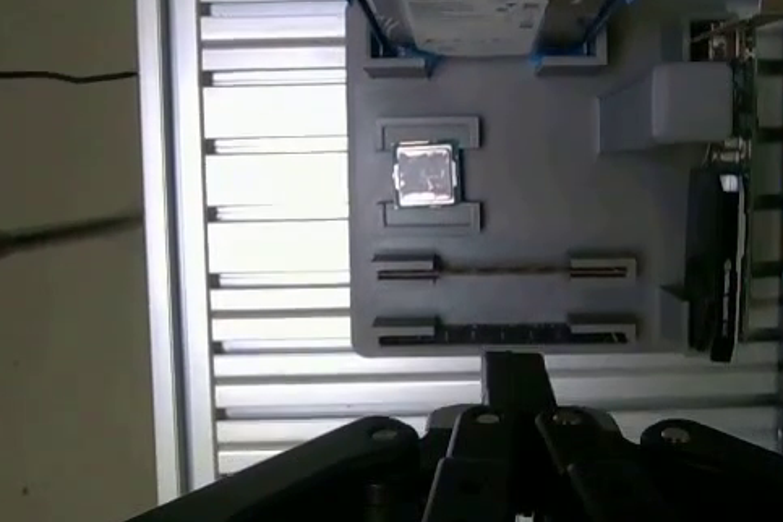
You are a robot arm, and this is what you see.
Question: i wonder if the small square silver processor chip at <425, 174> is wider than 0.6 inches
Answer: yes

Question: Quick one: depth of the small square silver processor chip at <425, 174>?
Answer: around 35.3 centimetres

